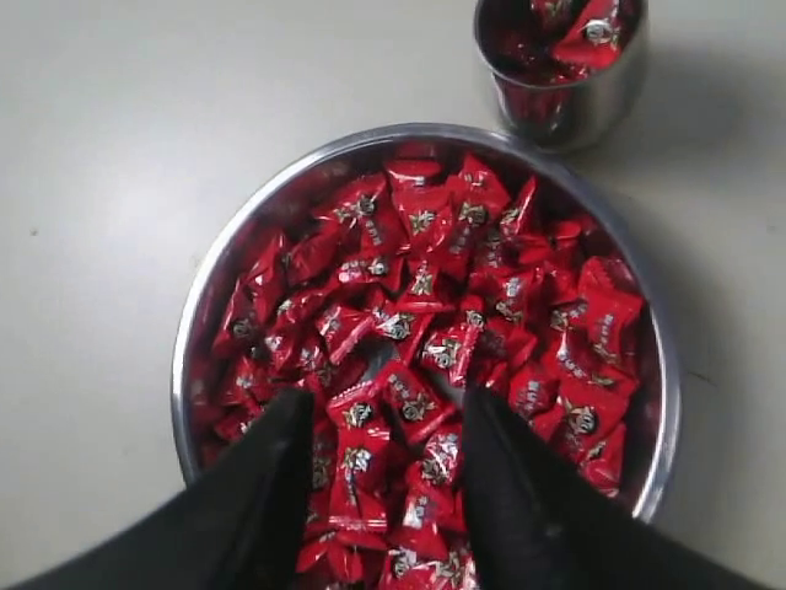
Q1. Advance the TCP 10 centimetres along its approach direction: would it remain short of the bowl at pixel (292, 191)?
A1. yes

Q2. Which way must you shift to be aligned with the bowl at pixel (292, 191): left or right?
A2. left

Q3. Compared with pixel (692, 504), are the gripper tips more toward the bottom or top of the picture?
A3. top

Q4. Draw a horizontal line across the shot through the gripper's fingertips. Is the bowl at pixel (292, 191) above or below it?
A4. above

